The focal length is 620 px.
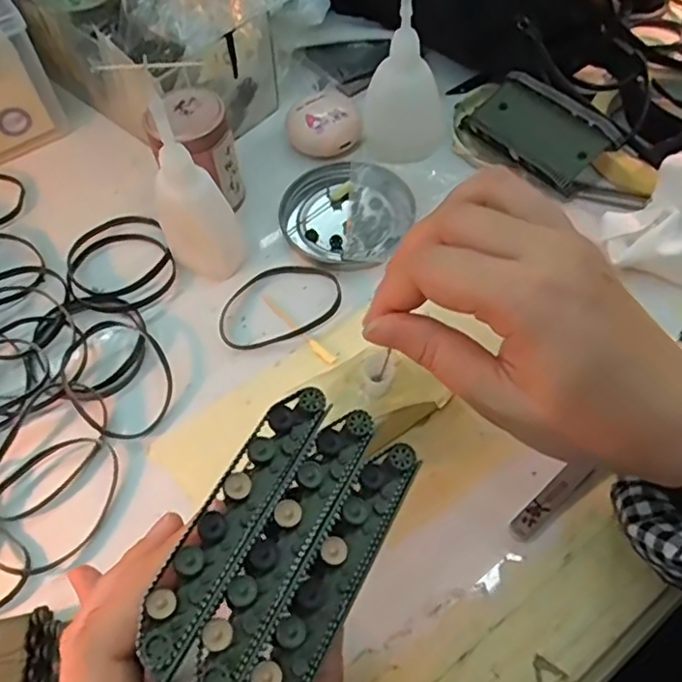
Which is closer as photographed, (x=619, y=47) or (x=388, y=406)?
(x=388, y=406)

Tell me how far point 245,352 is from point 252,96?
184 millimetres

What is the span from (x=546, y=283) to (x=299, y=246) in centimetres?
18.9

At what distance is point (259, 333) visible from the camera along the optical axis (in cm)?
33.6

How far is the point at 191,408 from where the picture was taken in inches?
12.41

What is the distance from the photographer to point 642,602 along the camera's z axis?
0.839ft

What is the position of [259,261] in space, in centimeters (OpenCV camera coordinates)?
(-4.7, -4.6, 36.0)

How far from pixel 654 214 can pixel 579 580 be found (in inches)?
7.90

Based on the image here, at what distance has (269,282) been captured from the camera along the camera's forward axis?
0.355 metres

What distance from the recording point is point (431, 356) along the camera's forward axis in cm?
23.5

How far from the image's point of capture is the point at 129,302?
346 mm

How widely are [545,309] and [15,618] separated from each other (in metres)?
0.246

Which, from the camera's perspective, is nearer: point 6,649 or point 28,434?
point 6,649

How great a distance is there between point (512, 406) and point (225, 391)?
15.6cm

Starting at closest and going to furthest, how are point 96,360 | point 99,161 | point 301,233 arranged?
point 96,360 → point 301,233 → point 99,161

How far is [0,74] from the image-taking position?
38.1cm

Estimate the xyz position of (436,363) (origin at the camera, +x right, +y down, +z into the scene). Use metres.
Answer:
(0.036, 0.009, 0.234)

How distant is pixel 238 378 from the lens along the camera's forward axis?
323 millimetres

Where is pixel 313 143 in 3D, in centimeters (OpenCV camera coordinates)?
(-1.7, -12.4, 39.1)

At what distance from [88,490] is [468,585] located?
0.594 feet

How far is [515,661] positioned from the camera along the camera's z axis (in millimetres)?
250

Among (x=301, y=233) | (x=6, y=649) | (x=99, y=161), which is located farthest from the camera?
(x=99, y=161)

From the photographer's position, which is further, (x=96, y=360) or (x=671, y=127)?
(x=671, y=127)
